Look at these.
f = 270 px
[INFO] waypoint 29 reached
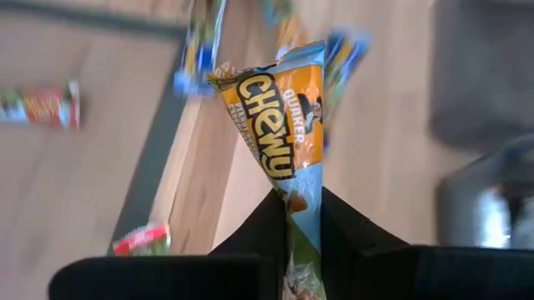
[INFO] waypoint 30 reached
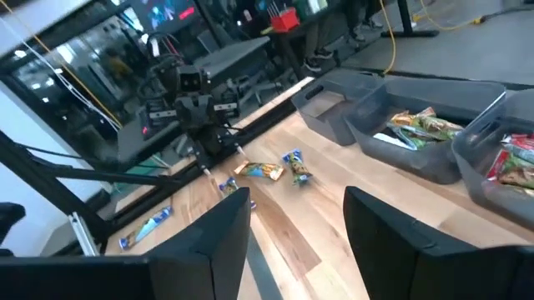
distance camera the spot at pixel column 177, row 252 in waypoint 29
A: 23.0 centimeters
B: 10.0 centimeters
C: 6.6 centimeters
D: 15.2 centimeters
A: 23.0 centimeters
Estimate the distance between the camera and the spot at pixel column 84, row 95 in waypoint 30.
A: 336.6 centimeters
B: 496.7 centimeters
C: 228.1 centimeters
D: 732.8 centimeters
A: 336.6 centimeters
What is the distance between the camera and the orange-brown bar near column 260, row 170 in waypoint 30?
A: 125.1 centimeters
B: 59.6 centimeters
B: 59.6 centimeters
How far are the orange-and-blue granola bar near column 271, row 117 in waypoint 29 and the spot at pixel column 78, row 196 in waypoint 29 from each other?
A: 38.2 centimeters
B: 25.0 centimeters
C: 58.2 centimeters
B: 25.0 centimeters
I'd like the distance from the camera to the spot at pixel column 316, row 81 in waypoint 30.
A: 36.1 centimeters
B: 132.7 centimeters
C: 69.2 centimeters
C: 69.2 centimeters
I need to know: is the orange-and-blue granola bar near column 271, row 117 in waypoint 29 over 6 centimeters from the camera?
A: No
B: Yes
B: Yes
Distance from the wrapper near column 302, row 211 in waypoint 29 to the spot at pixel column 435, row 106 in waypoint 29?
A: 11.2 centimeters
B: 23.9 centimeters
B: 23.9 centimeters
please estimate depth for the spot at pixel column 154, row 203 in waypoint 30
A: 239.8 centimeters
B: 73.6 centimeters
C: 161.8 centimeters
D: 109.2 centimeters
B: 73.6 centimeters
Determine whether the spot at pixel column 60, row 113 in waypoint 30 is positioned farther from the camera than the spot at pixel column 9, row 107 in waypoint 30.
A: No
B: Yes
B: Yes
